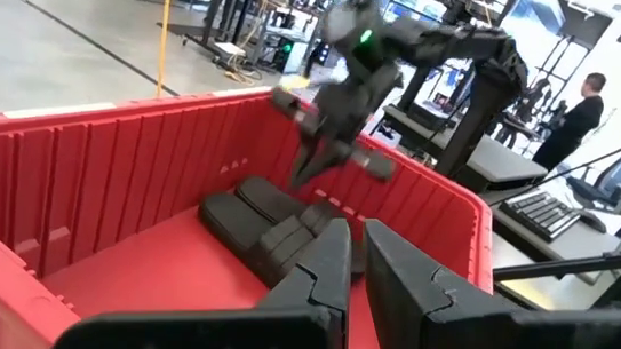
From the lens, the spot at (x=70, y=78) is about 2711 millimetres away.
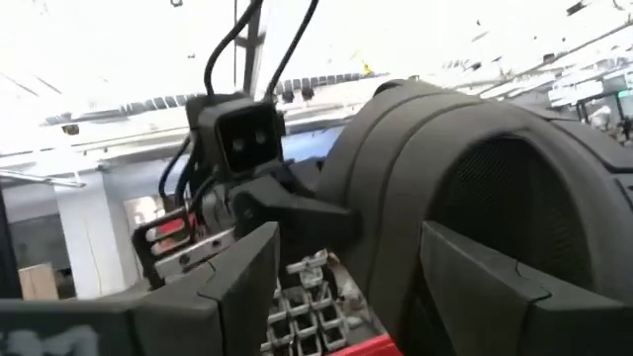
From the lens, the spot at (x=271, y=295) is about 93 millimetres away.
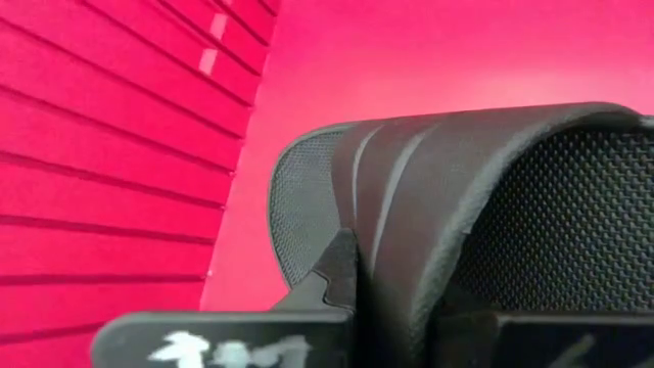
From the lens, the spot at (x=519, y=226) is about 105 millimetres away.
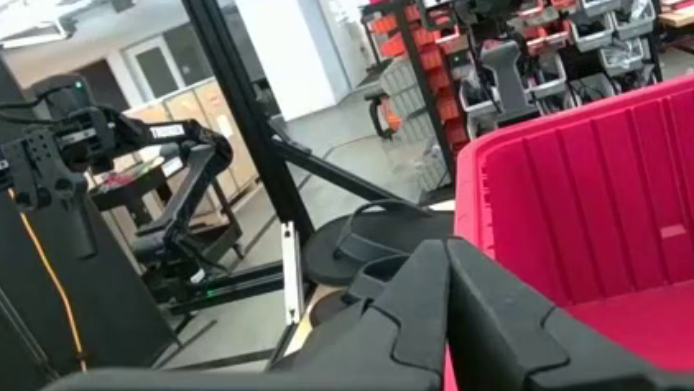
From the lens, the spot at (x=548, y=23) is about 2186 millimetres away.
